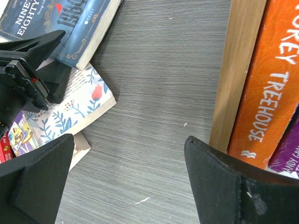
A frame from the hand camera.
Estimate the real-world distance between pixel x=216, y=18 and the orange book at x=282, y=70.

0.200 m

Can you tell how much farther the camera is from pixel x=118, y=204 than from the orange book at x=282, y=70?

0.207 m

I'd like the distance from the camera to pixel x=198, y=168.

0.121 m

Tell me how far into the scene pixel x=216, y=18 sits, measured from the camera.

0.261 m

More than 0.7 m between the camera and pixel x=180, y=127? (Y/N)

N

